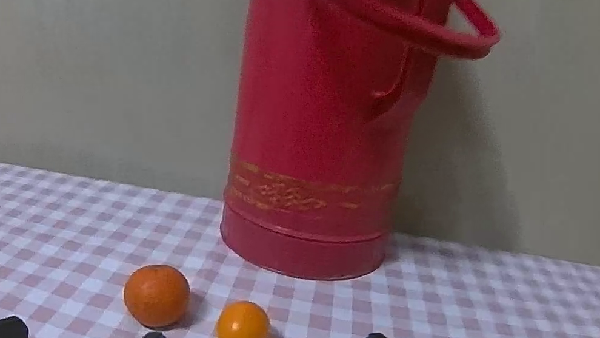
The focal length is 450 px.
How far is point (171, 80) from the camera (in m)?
0.470
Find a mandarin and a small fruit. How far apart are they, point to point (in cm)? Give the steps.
Mandarin: at (157, 296), depth ≈ 26.7 cm
Small fruit: at (243, 329), depth ≈ 25.6 cm
Gap in the image plane ≈ 5.6 cm
Depth gap = 26.7 − 25.6 = 1.1 cm
Straight-line distance = √(gap in the image plane² + depth gap²) = √(5.6² + 1.1²) = 5.7 cm
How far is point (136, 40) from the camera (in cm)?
45.8
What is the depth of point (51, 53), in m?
0.478
